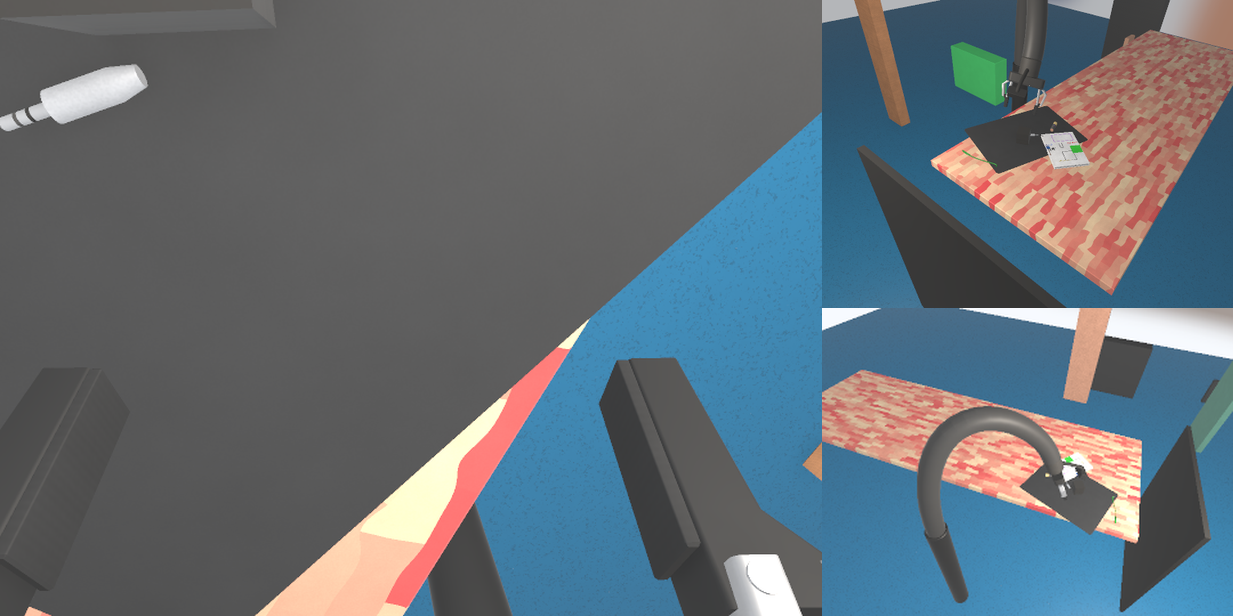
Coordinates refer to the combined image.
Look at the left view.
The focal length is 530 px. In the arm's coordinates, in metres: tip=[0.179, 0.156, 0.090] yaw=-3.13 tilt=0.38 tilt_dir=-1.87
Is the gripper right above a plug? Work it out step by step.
Plug: at (81, 96)
Where the gripper would land: (352, 275)
Offset right in the picture: about -0.064 m
Offset up in the picture: about 0.055 m
Picture right, in the arm's axes = (cos(yaw), sin(yaw)) = (cos(-3.13), sin(-3.13)) = (-1.000, -0.012)
Picture up, in the arm's axes = (-sin(yaw), cos(yaw)) = (0.012, -1.000)
Move = offset right * picture right + offset up * picture up = -0.064 * (-1.000, -0.012) + 0.055 * (0.012, -1.000) = (0.065, -0.054) m
Target = tip + move = (0.179, 0.156) + (0.065, -0.054) = (0.244, 0.102) m
Length of the move = sqrt(0.065^2 + (-0.054)^2) = 0.085 m
Lined up (within 0.02 m)? 0.085 >= 0.02, so no
